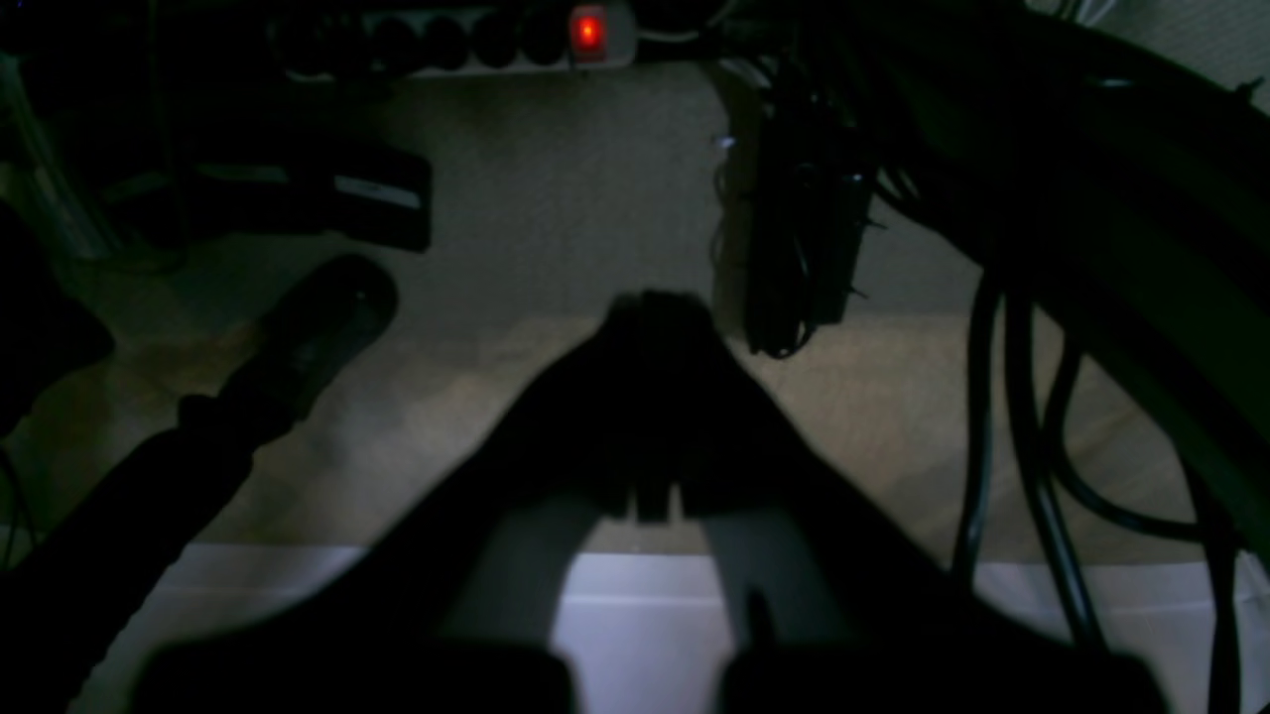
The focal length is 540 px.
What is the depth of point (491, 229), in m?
0.668
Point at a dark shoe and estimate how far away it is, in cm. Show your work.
Pixel: (328, 318)
Opposite edges: (248, 407), (376, 266)
Size in the image = √((376 − 248)² + (407 − 266)²) = 190 px
True size ≈ 23.3 cm
Distance = focal length × true size / size in the image = 540 × 23.3 / 190 = 66.2 cm
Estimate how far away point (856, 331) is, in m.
0.758
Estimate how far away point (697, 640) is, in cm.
100.4
